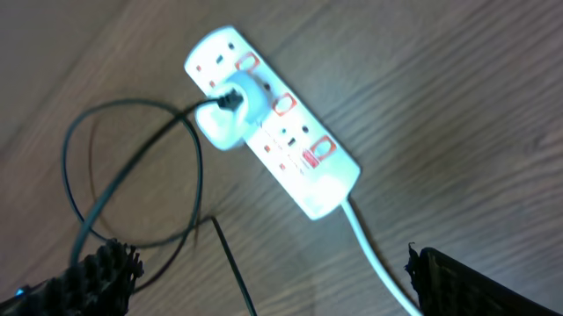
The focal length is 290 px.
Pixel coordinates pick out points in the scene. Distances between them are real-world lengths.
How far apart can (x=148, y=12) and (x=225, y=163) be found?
0.198 metres

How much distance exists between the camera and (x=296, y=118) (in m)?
0.263

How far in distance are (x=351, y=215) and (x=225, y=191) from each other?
5.41 inches

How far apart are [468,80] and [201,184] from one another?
0.919 ft

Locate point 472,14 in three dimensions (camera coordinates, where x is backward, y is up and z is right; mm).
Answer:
(-235, 119, 161)

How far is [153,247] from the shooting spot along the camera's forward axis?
35.5cm

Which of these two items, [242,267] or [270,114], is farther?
[242,267]

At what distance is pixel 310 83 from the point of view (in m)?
0.280

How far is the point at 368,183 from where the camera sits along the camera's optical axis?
0.890 feet

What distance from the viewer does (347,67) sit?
0.881 feet

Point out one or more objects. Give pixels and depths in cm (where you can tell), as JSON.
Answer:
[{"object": "power strip", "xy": [290, 140], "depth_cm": 26.5}, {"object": "thick white cord", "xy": [372, 256]}, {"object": "adapter", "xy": [230, 111], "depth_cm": 24.3}, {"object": "red-marked switches", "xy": [318, 151], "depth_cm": 25.8}]

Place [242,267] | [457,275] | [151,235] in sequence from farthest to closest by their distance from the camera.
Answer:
[151,235] → [242,267] → [457,275]

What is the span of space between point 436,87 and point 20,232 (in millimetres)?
583

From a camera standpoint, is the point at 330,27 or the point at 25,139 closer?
the point at 330,27

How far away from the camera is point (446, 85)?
24.5 cm

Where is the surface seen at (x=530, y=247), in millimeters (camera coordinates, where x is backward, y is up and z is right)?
(-236, -77, 210)

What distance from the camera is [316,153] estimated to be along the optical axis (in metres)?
0.259

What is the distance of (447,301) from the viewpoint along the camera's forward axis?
0.263 feet
